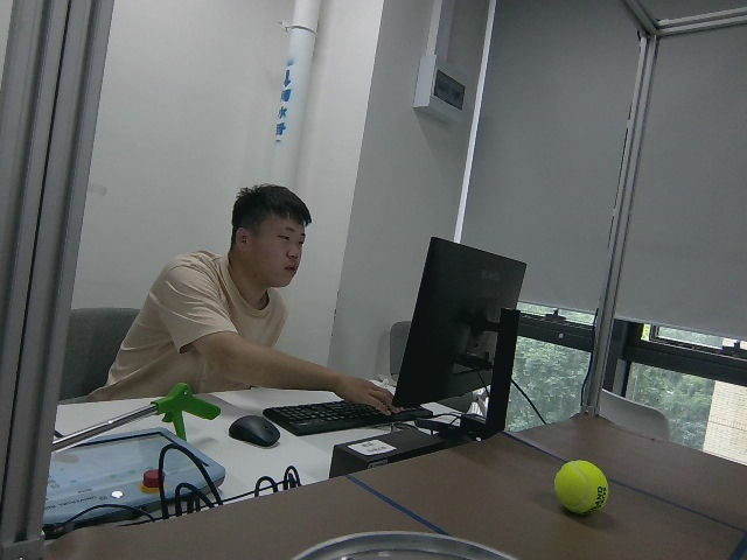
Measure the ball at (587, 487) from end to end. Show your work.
True size: about 6.7 cm
Opposite edges: (554, 487), (608, 487)
Size in pixels = 608 - 554 = 54 px
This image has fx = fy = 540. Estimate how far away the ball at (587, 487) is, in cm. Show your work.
Depth = focal length * true size / size in pixels = 540 * 6.7 / 54 = 67.0 cm
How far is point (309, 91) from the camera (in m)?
2.544
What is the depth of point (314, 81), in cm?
253.9
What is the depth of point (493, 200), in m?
2.770
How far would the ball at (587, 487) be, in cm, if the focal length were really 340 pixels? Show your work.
Depth = focal length * true size / size in pixels = 340 * 6.7 / 54 = 42.2 cm
